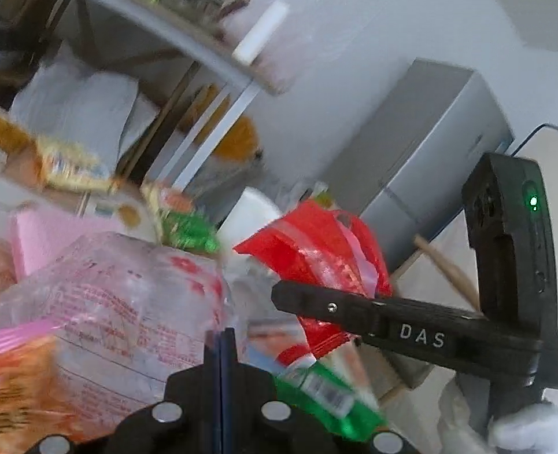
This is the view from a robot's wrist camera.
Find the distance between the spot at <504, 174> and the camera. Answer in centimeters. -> I'd say 14.7 cm.
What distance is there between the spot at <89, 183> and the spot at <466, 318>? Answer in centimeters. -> I'd say 36.7 cm.
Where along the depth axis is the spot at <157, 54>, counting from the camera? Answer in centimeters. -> The spot at <157, 54> sits about 151.1 cm away.
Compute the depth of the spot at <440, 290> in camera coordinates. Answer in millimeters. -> I'd say 1603 mm.
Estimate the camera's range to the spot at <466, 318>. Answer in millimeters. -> Estimated at 129 mm.
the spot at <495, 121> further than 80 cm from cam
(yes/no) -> yes
